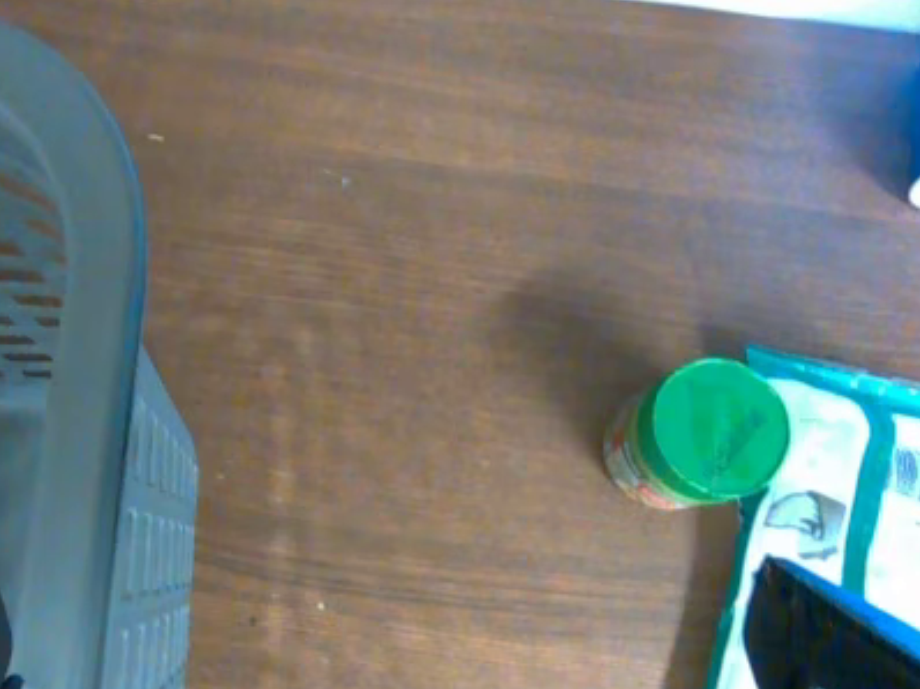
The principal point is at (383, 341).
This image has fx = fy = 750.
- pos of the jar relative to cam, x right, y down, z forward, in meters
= 0.150, 0.042, 0.355
